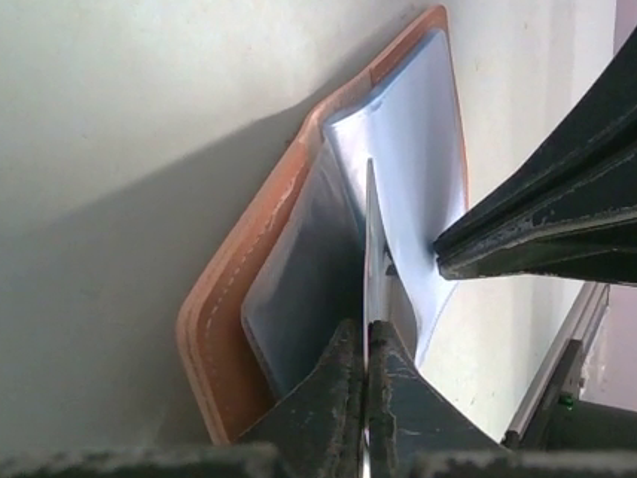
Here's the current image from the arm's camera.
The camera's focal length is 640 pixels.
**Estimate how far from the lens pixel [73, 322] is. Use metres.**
0.105m

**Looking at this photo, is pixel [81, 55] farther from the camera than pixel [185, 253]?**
nope

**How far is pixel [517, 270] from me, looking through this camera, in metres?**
0.198m

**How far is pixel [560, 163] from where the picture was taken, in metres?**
0.172m

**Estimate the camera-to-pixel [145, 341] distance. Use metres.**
0.118m

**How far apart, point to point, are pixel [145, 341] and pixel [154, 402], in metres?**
0.012m

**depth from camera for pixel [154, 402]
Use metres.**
0.122m

